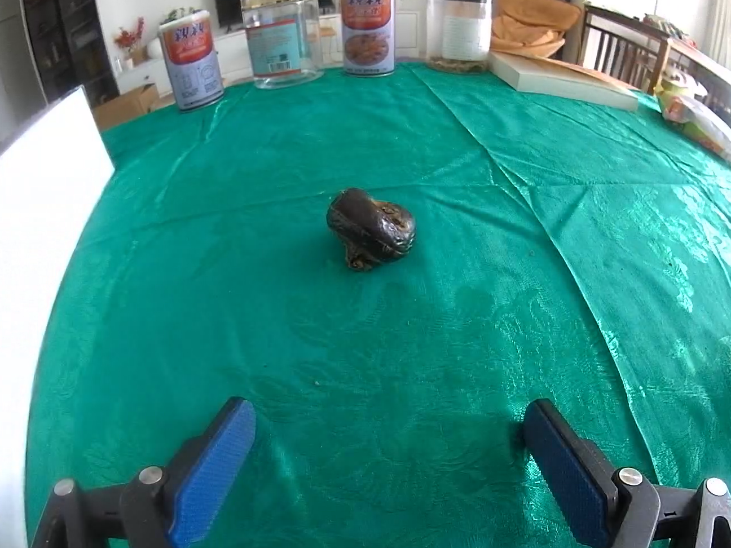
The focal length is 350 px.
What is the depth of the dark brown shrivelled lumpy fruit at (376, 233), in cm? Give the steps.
Actual size ≈ 3.5 cm
Opposite edges: (354, 187), (390, 261)
Size in pixels = √((390 − 354)² + (261 − 187)²) = 82 px
Depth = focal length × actual size ÷ size in pixels = 350 × 3.5 ÷ 82 = 14.9 cm
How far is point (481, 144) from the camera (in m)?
0.230
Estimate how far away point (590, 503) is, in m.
0.063
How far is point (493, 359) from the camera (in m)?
0.126
